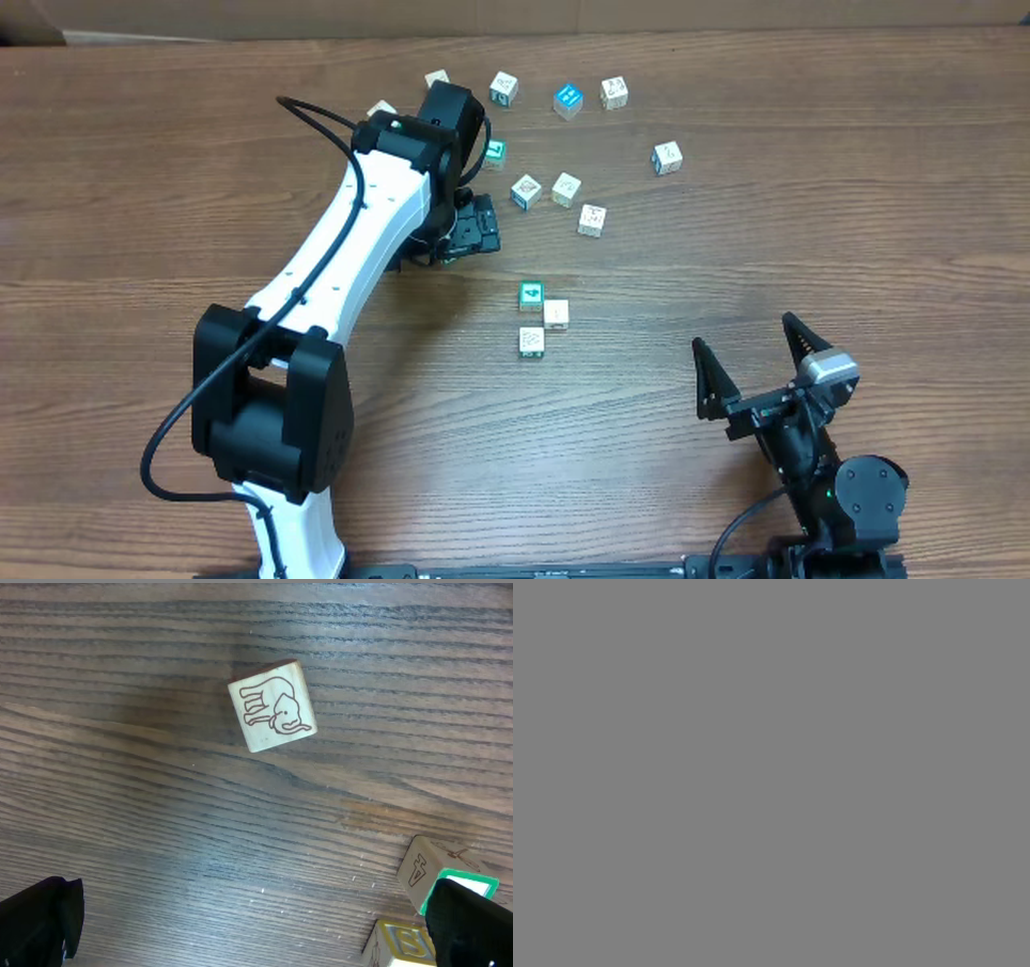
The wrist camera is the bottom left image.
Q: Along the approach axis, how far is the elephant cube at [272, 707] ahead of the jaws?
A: Approximately 6.6 centimetres
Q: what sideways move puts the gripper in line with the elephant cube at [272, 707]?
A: 1.3 centimetres to the right
